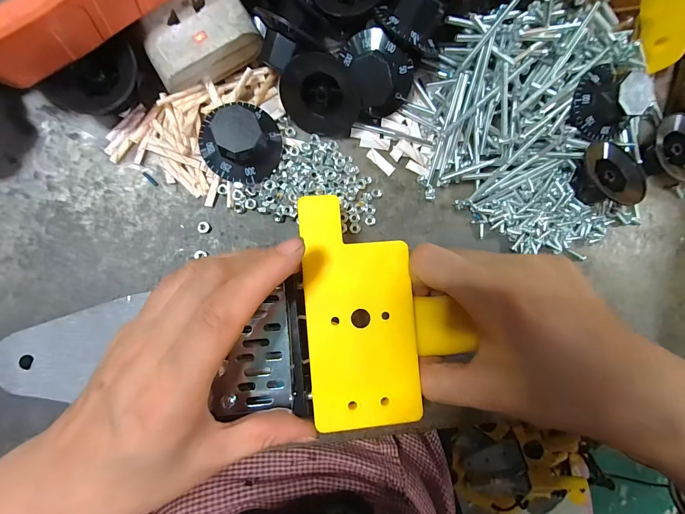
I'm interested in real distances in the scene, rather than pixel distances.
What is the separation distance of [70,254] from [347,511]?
0.996 feet

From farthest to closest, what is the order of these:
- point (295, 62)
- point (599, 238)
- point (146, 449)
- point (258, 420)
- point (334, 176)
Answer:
point (599, 238) > point (334, 176) > point (295, 62) > point (258, 420) > point (146, 449)

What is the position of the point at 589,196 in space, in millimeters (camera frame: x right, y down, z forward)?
(180, -44, 235)

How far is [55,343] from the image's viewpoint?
179mm

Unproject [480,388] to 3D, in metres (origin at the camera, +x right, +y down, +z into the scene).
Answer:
(0.068, 0.065, 0.157)

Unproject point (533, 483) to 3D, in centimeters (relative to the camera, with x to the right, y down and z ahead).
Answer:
(53.5, 63.2, 87.7)

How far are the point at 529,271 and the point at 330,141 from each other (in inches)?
5.72

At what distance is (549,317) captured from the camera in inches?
5.49

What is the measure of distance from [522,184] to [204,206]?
21.5cm

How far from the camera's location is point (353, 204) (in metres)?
0.219

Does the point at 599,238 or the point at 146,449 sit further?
the point at 599,238

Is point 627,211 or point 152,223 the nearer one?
point 152,223

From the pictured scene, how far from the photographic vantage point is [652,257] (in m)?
0.251

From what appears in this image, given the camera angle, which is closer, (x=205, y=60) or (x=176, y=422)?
(x=176, y=422)

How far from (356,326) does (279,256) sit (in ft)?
0.205

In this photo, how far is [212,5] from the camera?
0.609 ft

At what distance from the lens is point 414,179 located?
0.752 ft

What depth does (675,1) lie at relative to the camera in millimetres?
220

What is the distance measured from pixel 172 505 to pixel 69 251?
236 millimetres

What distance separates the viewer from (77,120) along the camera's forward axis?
201 mm

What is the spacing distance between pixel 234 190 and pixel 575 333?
0.197 m

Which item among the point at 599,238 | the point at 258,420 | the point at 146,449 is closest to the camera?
the point at 146,449

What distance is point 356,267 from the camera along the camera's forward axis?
17.6 cm
